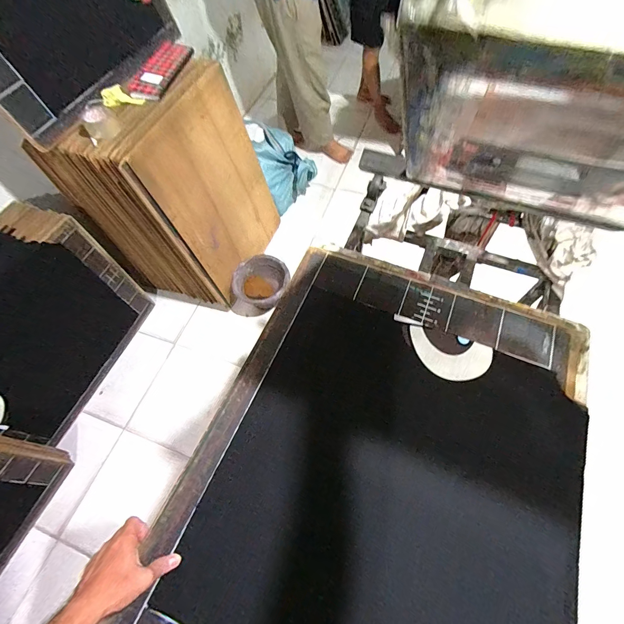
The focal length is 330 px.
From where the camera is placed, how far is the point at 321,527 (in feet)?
1.756

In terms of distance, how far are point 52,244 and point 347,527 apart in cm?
127.5

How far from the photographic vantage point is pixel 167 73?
1174 mm

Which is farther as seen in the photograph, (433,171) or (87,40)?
(87,40)

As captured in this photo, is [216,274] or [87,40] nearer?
[87,40]

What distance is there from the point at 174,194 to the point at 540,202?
1.046 meters

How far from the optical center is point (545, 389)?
623 millimetres

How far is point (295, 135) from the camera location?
2173 millimetres

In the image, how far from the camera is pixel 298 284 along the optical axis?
2.429ft

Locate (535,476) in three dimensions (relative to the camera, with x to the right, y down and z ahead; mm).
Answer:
(382, 281, 565)

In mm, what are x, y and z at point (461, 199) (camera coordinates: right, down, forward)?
(360, -272, 798)

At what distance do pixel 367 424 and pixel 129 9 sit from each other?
153.8cm

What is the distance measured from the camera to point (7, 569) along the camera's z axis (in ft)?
3.822

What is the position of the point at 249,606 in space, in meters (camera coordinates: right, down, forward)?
(-0.091, 0.432, 0.484)

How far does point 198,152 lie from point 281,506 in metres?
1.200

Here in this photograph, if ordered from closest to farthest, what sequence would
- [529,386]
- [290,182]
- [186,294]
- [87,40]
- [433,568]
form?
[433,568] < [529,386] < [87,40] < [186,294] < [290,182]

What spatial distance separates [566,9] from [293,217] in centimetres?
173.6

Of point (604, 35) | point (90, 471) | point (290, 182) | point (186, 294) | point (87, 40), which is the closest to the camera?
point (604, 35)

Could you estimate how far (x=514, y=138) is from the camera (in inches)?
13.85

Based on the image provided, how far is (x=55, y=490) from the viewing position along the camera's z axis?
4.116 feet

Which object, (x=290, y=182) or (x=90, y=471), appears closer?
(x=90, y=471)

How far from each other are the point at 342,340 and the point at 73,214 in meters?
1.180

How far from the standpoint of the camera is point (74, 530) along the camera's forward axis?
3.989 feet
